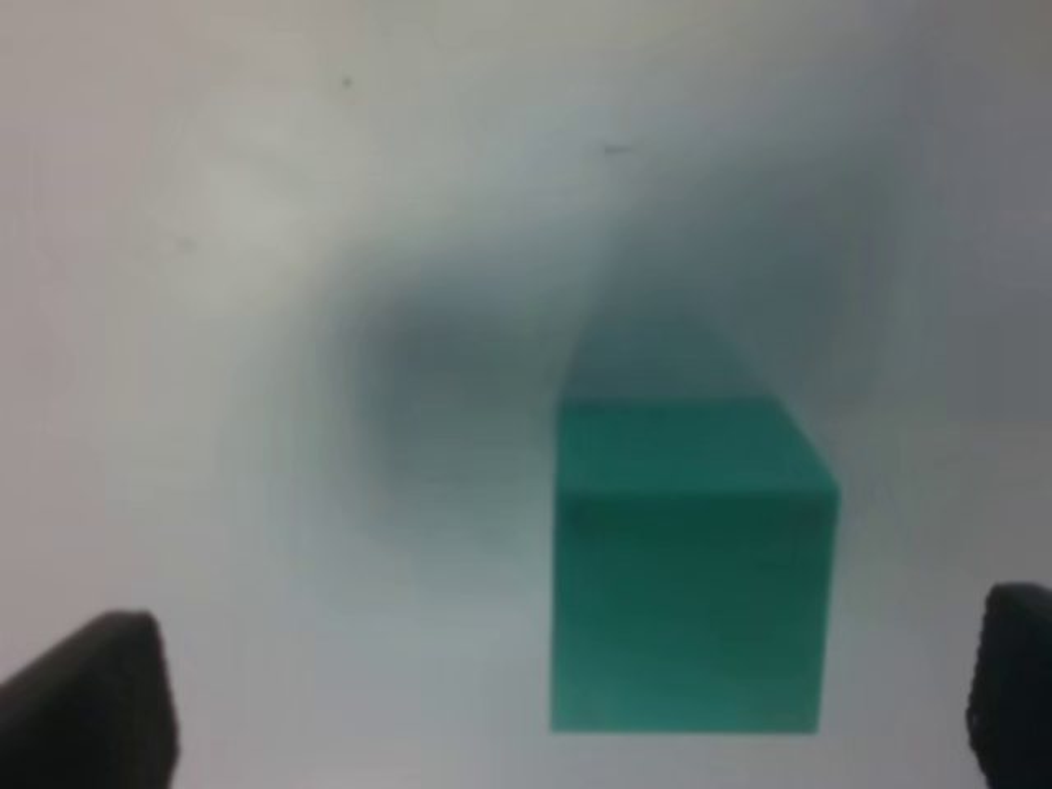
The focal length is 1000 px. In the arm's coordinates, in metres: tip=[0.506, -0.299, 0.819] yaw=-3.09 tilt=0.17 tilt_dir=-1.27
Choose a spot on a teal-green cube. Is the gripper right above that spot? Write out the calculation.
Teal-green cube: pixel (696, 508)
Where the gripper would land: (546, 505)
Offset right in the picture ≈ 0.020 m
Offset up in the picture ≈ 0.012 m
Picture right, in the arm's axes = (cos(yaw), sin(yaw)) = (cos(-3.09), sin(-3.09)) = (-0.999, -0.052)
Picture up, in the arm's axes = (-sin(yaw), cos(yaw)) = (0.052, -0.999)
Move = offset right · picture right + offset up · picture up = 0.020 · (-0.999, -0.052) + 0.012 · (0.052, -0.999) = (-0.019, -0.013) m
Target = tip + move = (0.506, -0.299) + (-0.019, -0.013) = (0.487, -0.312) m
Length of the move = √((-0.019)² + (-0.013)²) = 0.023 m
Lined up (within 0.02 m)? 0.023 ≥ 0.02, so no
